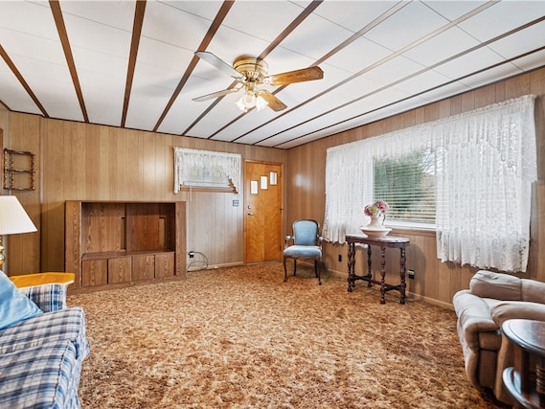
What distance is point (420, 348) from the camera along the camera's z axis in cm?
229

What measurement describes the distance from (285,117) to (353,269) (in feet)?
7.51

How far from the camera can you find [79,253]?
3612mm

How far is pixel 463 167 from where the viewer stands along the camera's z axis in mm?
3022

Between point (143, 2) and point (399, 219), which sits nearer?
point (143, 2)

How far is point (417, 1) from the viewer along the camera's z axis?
5.50ft

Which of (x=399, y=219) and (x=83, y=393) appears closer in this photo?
(x=83, y=393)

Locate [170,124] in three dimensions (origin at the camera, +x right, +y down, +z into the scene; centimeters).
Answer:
(-152, -119, 413)

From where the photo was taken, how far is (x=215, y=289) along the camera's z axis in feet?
12.5

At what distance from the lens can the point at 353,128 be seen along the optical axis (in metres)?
4.36

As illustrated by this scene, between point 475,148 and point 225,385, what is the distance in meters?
3.14

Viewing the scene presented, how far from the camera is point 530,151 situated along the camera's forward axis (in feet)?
8.38

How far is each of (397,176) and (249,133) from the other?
2362 mm

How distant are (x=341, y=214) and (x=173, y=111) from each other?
2864 mm

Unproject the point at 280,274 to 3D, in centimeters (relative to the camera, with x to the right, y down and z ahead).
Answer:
(12, 116, 467)

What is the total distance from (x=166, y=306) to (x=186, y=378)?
4.68ft

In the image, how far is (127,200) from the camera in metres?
4.08

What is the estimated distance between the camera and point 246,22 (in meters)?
1.82

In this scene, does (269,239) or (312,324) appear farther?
(269,239)

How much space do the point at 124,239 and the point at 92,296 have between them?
1.07 m

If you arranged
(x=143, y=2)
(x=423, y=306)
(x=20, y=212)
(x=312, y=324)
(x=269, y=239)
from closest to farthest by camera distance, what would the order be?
(x=143, y=2), (x=20, y=212), (x=312, y=324), (x=423, y=306), (x=269, y=239)

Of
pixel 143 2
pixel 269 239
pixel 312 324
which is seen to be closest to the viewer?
pixel 143 2

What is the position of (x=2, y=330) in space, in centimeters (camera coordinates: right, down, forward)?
(-148, 69, 150)
